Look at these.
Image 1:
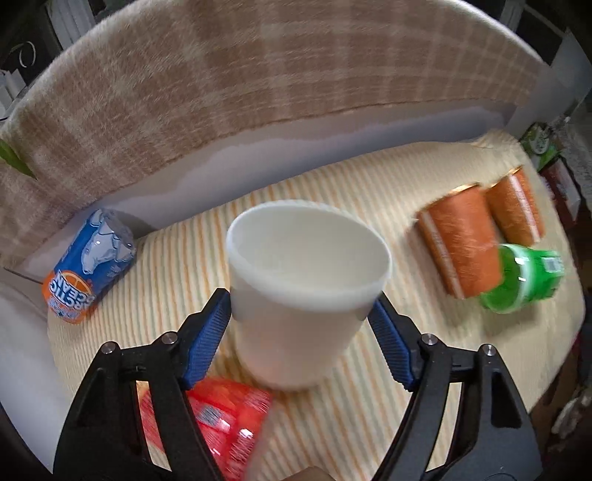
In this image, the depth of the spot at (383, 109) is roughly 193 millimeters.
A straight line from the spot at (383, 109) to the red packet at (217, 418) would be 279 millimeters long.
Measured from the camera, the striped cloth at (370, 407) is 140 millimeters away.
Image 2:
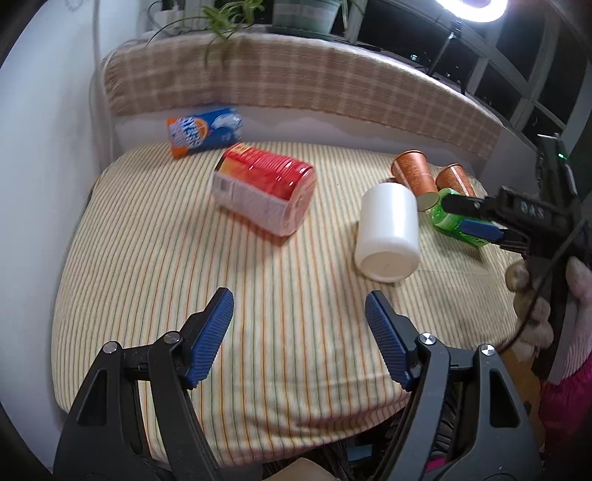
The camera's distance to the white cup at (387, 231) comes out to 204 millimeters.
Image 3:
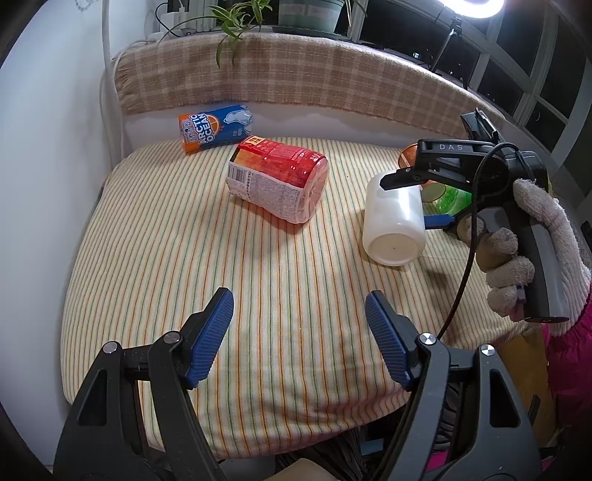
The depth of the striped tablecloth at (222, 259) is 226 millimeters.
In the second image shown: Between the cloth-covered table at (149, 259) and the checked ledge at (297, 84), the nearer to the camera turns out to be the cloth-covered table.
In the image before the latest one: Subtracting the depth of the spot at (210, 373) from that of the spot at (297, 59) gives 125 millimeters.
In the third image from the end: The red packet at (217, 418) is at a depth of 86 millimeters.
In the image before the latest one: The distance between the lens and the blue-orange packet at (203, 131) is 304 millimeters.
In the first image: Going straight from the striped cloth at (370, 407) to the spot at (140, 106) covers 278 millimeters.
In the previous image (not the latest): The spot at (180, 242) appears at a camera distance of 231 millimeters.
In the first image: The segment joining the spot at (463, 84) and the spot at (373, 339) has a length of 291 millimeters.
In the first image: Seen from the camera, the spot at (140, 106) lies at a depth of 103 millimeters.
